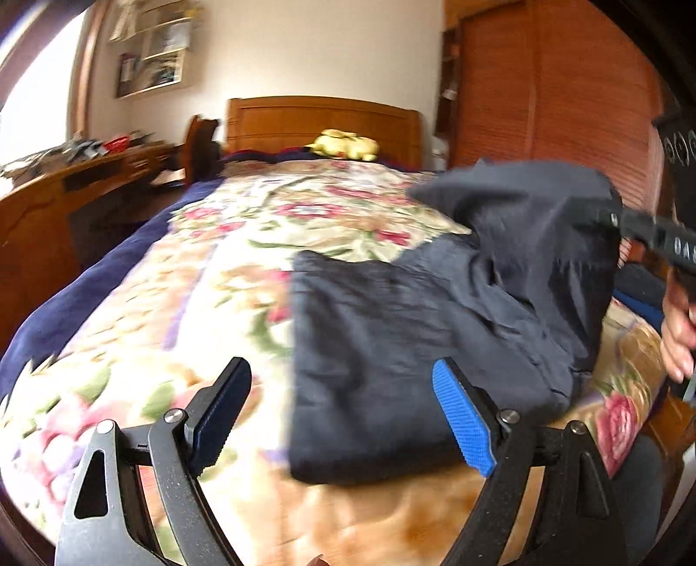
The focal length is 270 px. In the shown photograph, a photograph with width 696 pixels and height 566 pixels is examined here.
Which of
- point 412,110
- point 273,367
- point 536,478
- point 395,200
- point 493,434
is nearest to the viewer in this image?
point 493,434

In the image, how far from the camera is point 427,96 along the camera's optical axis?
64.92 inches

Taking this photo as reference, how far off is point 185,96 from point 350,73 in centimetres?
122.1

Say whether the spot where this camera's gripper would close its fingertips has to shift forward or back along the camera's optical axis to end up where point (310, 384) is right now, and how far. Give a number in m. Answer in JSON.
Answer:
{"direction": "forward", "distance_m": 0.052}

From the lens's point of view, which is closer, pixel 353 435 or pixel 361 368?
pixel 353 435

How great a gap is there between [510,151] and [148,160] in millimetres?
2051

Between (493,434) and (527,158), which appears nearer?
(493,434)

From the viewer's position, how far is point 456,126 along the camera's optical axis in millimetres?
1484

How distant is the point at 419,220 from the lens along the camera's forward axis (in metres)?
0.724

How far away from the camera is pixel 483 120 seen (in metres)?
1.214

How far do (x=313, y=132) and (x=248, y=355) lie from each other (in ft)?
5.881

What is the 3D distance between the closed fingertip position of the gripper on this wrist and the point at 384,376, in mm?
78

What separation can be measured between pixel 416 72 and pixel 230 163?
1.590m

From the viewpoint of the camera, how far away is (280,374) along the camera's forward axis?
23.4cm

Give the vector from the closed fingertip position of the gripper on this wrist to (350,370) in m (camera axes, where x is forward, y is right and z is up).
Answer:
(0.069, 0.007, -0.024)

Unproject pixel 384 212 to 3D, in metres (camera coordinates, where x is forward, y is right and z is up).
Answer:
(0.757, 0.126, 0.235)

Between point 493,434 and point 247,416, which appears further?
point 247,416

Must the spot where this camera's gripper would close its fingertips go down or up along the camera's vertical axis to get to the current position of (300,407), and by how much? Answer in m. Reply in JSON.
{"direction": "down", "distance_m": 0.040}

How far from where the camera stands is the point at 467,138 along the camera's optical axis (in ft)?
4.613

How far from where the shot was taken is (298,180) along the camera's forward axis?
1.113 meters

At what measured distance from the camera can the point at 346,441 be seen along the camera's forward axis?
0.467ft

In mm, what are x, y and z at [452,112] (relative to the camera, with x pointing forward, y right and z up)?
(1488, 791, 1284)

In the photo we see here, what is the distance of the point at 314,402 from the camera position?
167 mm

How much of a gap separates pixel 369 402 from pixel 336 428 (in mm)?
32

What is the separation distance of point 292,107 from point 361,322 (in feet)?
6.014

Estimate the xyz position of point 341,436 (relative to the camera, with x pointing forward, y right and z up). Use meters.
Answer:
(0.145, 0.000, -0.086)

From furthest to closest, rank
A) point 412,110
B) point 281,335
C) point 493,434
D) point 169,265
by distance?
point 412,110 → point 169,265 → point 281,335 → point 493,434
